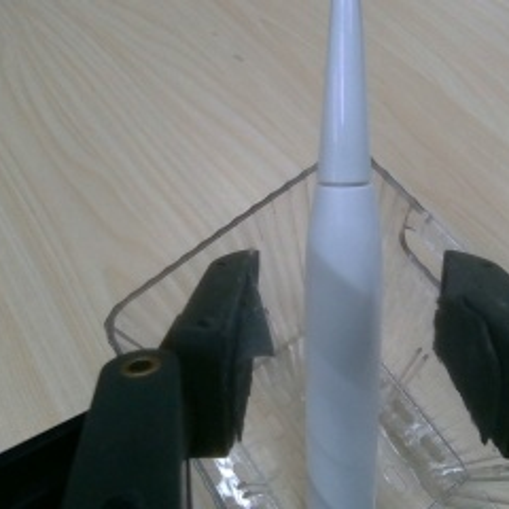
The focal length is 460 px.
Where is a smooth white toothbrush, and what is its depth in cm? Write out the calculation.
Position in the image: (342, 283)
Opposite edges: (308, 254), (380, 254)
Span in pixels = 380 - 308 = 72 px
Real span ~ 1.8 cm
Distance from the camera = focal length * real span / span in pixels = 460 * 1.8 / 72 = 11.5 cm
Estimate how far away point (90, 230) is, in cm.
26.3
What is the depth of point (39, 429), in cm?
21.4
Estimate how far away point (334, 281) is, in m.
0.108
